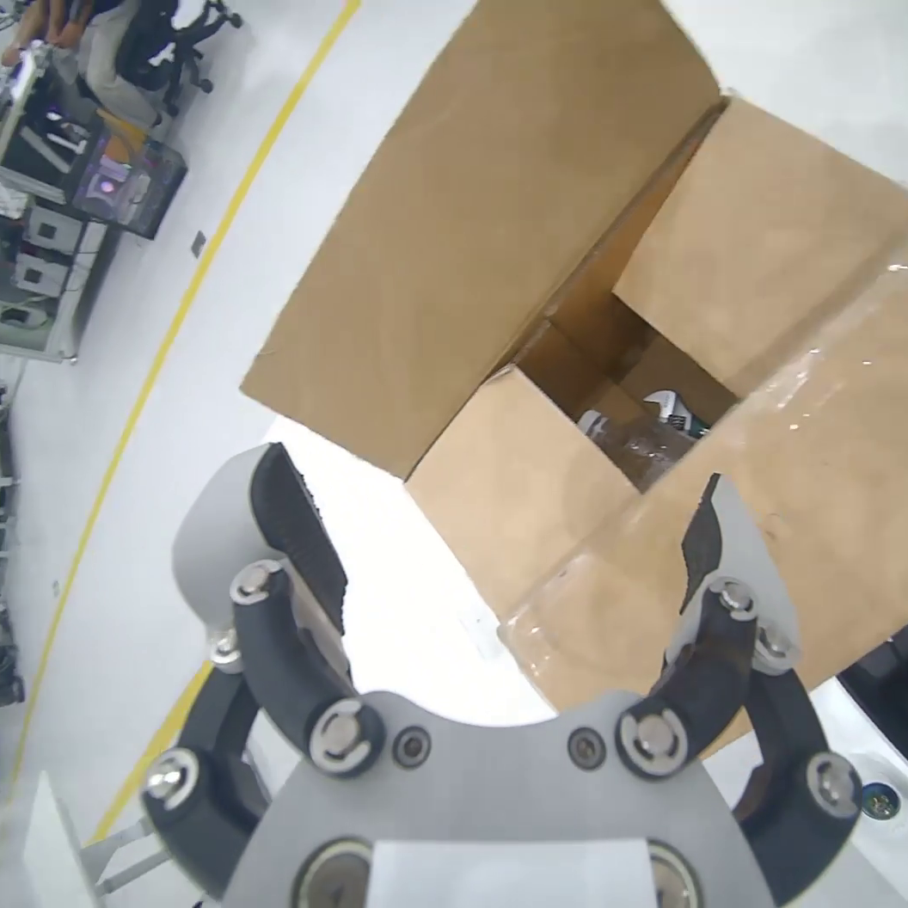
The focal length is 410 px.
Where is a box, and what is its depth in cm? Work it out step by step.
Location: (570, 228)
Edges: (512, 650), (830, 148)
Span in pixels = √((830 - 512)² + (650 - 148)²) = 594 px
Actual span ≈ 31.7 cm
Depth = focal length · actual span / span in pixels = 410 · 31.7 / 594 = 21.9 cm
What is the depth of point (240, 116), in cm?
182.1
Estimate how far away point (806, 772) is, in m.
0.062
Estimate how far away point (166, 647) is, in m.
1.926
